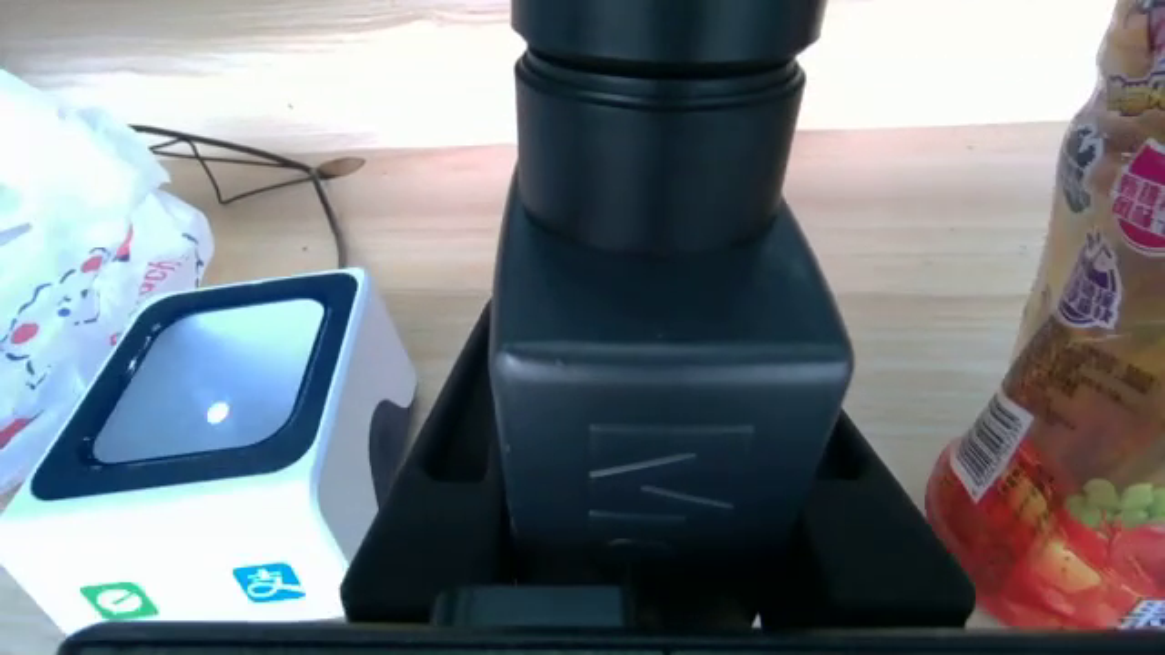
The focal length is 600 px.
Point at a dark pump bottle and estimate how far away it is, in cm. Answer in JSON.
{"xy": [674, 355], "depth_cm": 5.7}
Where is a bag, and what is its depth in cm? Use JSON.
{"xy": [106, 246], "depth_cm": 30.7}
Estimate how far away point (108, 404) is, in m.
0.203
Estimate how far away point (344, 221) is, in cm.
44.2
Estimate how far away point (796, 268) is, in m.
0.065
